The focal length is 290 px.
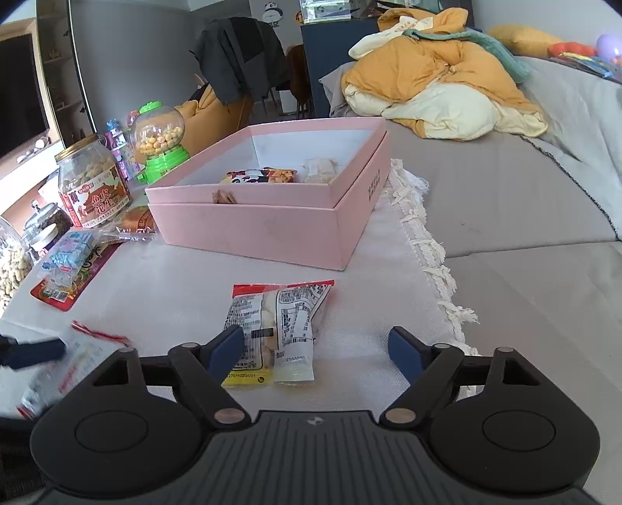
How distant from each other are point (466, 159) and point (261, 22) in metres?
1.331

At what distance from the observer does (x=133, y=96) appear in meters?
2.456

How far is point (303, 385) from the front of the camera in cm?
14.1

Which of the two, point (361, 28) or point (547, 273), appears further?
point (361, 28)

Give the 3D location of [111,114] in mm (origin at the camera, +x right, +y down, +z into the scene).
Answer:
(-2107, -1535, 2152)

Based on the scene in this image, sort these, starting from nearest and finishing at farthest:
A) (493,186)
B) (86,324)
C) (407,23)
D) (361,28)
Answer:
(86,324)
(493,186)
(407,23)
(361,28)

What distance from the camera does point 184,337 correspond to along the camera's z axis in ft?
0.589

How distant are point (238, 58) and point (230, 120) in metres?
0.379

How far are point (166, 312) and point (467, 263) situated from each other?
32.9 cm

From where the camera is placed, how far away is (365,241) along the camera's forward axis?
23.5 centimetres

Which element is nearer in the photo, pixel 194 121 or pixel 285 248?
pixel 285 248

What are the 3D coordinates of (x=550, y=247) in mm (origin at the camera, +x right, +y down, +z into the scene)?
(352, -23, 328)

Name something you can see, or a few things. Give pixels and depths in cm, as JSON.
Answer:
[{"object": "pink box", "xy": [253, 229], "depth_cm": 21.5}, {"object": "red-topped packet", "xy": [278, 326], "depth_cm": 13.4}]

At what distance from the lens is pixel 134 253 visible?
0.279 meters

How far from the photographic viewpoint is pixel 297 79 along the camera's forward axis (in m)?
2.111

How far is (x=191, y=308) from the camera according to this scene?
7.90 inches

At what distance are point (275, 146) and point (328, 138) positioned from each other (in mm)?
79

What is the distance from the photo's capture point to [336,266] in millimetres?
207
